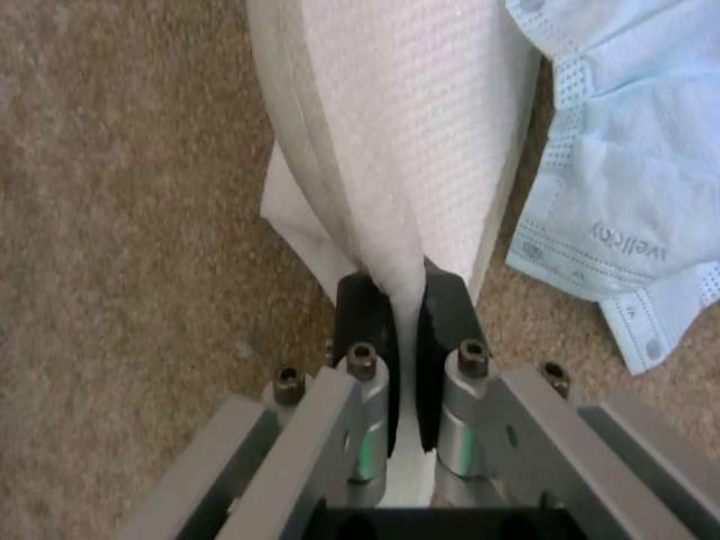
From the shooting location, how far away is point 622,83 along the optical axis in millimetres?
121

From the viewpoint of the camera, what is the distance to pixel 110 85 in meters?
0.151

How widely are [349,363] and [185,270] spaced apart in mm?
100

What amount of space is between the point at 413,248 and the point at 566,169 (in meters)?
0.064

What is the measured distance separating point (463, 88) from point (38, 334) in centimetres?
19.1

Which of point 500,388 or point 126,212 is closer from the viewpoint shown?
point 500,388

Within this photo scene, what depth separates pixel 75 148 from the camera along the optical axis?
153mm

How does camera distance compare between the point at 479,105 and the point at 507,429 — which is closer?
the point at 507,429

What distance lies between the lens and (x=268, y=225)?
155 millimetres

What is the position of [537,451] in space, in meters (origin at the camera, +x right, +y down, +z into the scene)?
(0.033, 0.026, 0.069)

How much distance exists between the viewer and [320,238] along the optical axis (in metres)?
0.142

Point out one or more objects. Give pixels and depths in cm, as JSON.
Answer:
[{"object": "light-blue mask", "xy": [622, 180], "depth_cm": 12.6}]

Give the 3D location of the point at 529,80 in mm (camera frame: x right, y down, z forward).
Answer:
(60, -51, 131)

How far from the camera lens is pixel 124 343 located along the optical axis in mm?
160

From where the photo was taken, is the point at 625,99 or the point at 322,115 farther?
the point at 625,99

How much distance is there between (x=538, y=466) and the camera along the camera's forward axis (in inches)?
2.70

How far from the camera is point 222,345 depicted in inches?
6.31

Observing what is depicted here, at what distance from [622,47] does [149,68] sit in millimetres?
174
